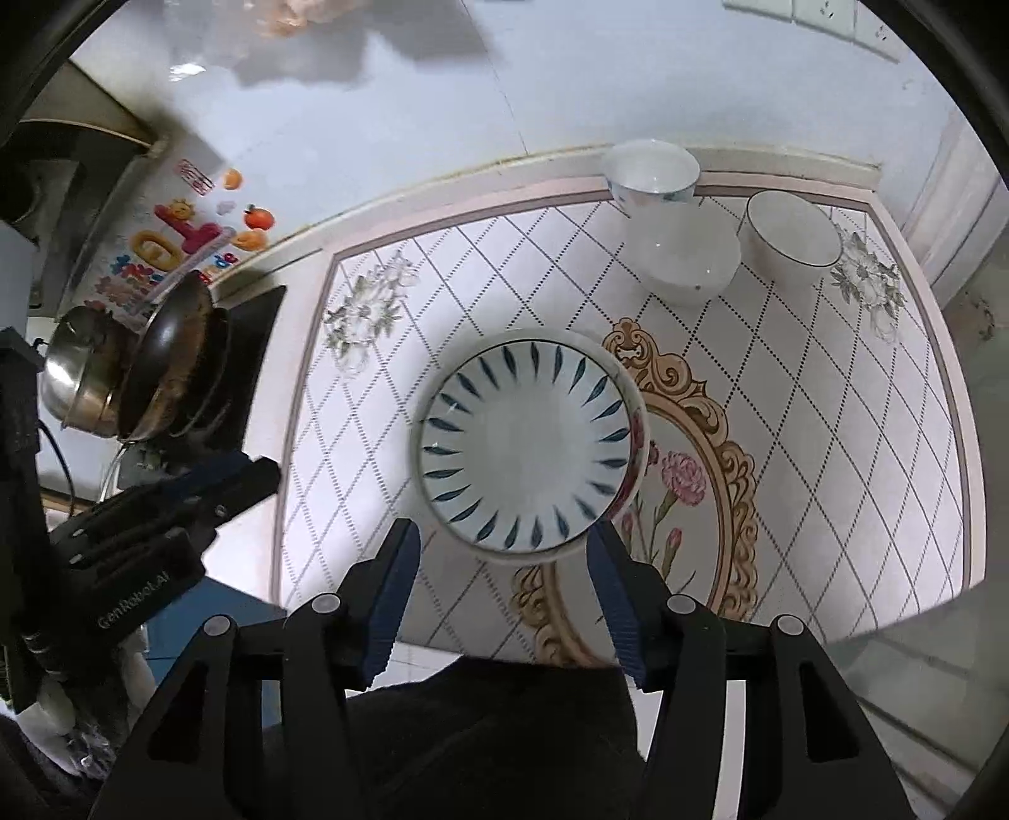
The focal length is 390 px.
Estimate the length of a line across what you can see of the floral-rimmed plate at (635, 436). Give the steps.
True size ≈ 19.5 cm
Opposite edges: (434, 519), (622, 368)
Apparent size = √((622 − 434)² + (519 − 368)²) = 241 px
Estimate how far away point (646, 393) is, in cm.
33.0
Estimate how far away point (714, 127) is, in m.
0.32
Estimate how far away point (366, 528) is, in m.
0.38
